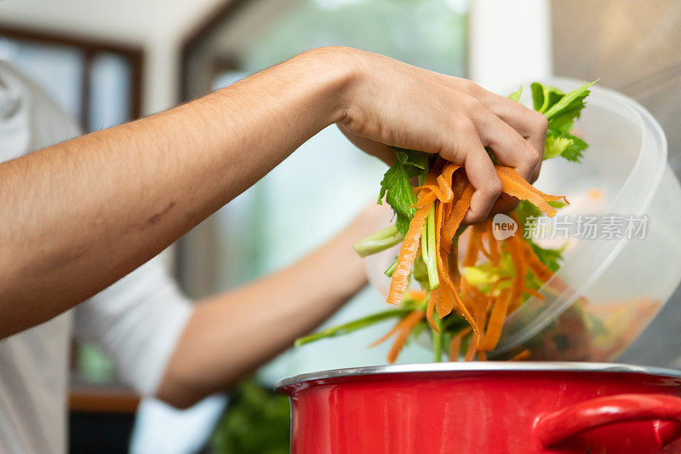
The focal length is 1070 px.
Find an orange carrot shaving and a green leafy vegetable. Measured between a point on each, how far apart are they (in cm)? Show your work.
Orange carrot shaving: pixel (407, 256), depth ≈ 85.4 cm
Green leafy vegetable: pixel (355, 324), depth ≈ 106.2 cm
Difference in the image plane ≈ 8.3 cm
Depth difference = 106.2 − 85.4 = 20.8 cm
Distance = √(difference in the image plane² + depth difference²) = √(8.3² + 20.8²) = 22.4 cm
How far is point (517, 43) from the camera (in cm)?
148.3
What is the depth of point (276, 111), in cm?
85.3
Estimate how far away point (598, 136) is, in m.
0.995
